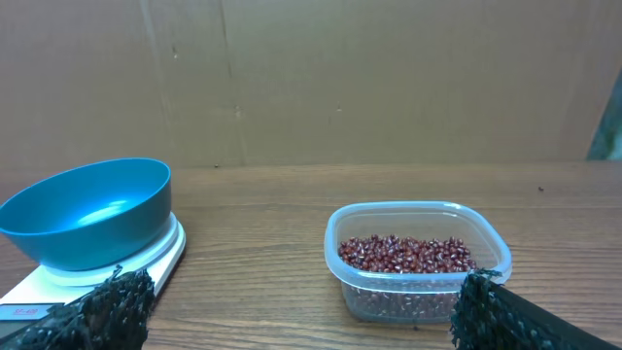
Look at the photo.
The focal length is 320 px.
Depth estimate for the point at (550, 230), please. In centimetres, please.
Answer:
40.4 centimetres
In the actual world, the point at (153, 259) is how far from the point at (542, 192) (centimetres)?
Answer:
56.2 centimetres
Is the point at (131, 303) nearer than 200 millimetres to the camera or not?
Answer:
Yes
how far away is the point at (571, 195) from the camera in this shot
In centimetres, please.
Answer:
47.6 centimetres
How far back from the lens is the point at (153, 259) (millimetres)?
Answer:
350 millimetres
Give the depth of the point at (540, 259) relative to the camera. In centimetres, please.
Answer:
36.0 centimetres
